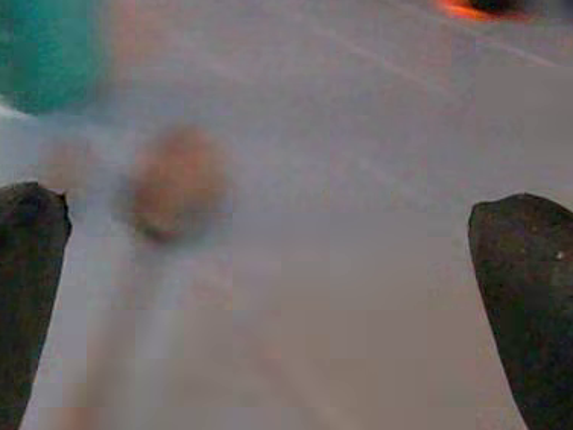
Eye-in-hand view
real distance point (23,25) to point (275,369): 201 millimetres
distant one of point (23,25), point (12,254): point (23,25)
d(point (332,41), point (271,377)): 304 millimetres
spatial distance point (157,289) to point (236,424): 61 millimetres
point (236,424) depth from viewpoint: 177 millimetres
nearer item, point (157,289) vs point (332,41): point (157,289)
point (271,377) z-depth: 192 millimetres
